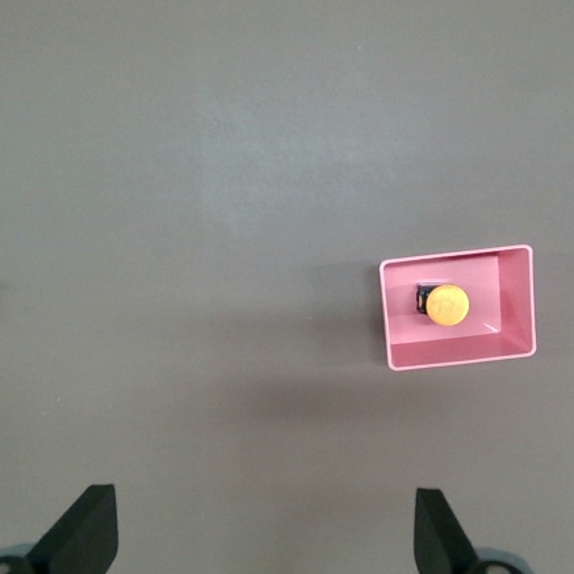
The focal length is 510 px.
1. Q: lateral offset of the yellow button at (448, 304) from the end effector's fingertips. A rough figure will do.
Approximately 15 cm right.
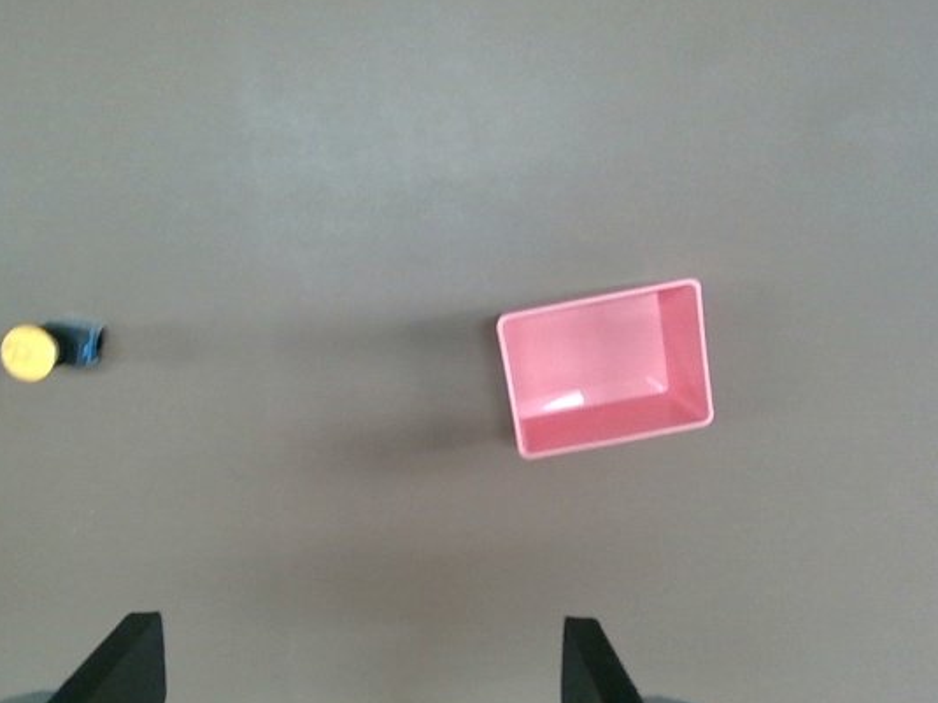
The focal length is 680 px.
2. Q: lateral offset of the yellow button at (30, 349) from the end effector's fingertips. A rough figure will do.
Approximately 26 cm left.
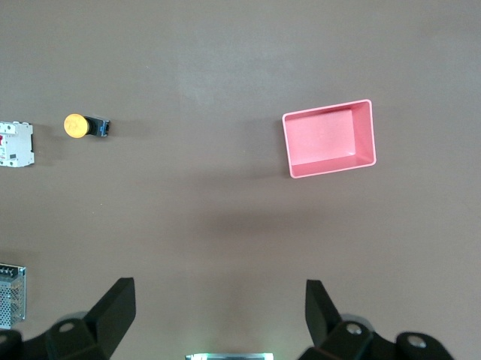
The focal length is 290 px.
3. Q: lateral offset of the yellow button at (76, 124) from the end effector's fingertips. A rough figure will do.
Approximately 26 cm left.
